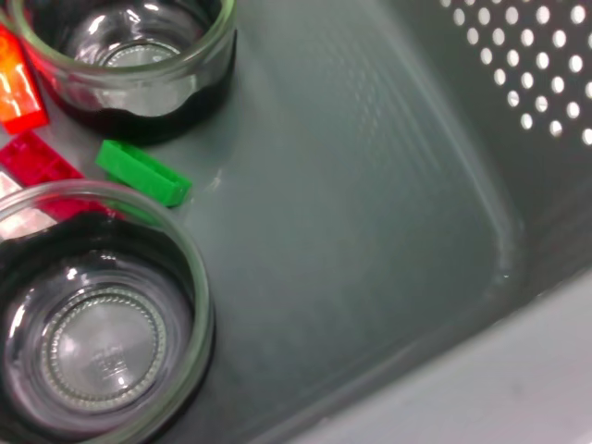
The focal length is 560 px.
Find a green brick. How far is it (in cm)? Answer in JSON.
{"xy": [144, 173], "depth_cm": 20.0}
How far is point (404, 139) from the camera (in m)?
0.233
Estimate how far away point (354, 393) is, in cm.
19.0
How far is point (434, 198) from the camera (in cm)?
22.3
